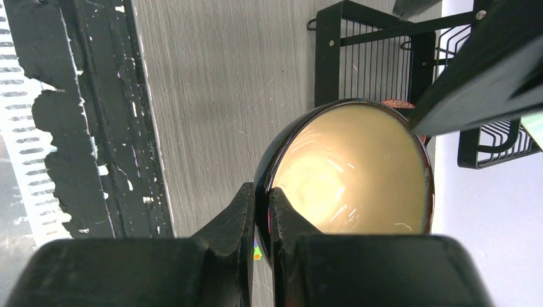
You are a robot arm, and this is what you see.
1. Distance between pixel (73, 126) and pixel (518, 206) please
(Unit: centimeters) Just the number.
88.3
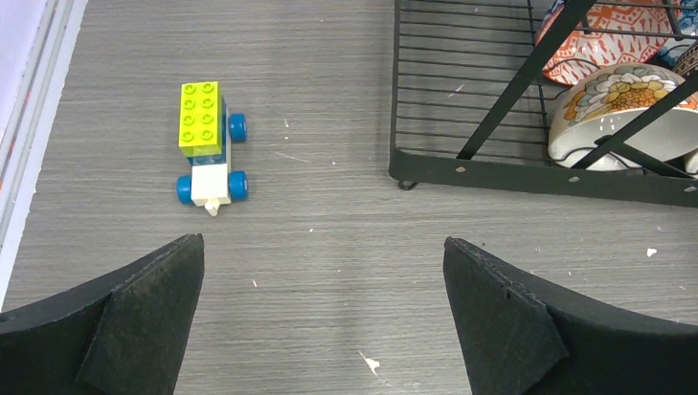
2. Distance between pixel (606, 265) and pixel (532, 194) please
(Unit: centimeters) Just the number.
8.9
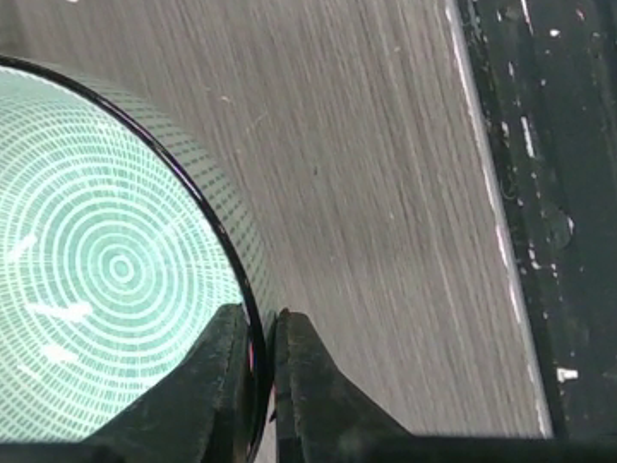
3. Distance between pixel (371, 359) and pixel (287, 381) please
(Unit: centimeters) Just the number.
28.4
